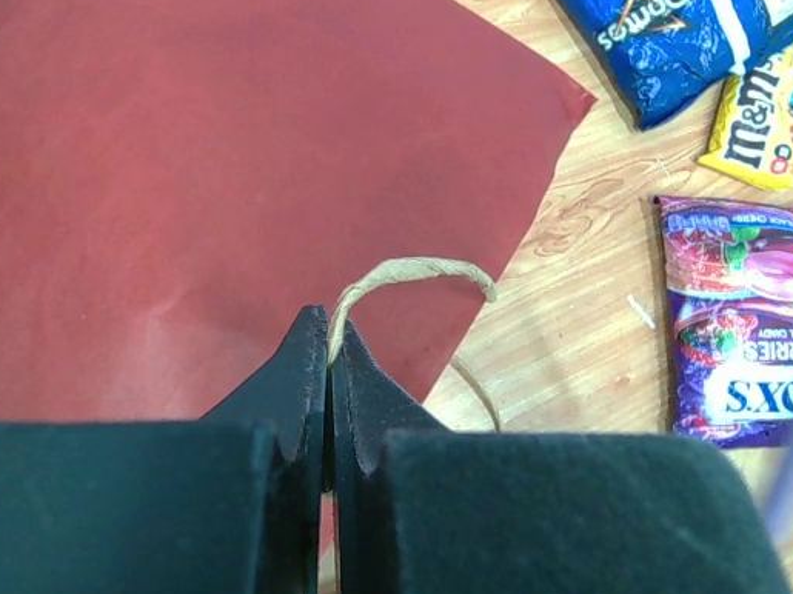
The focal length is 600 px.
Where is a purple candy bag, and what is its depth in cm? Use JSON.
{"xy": [738, 257], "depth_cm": 37.4}
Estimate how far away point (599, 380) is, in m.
0.381
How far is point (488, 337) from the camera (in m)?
0.379
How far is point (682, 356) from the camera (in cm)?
37.2
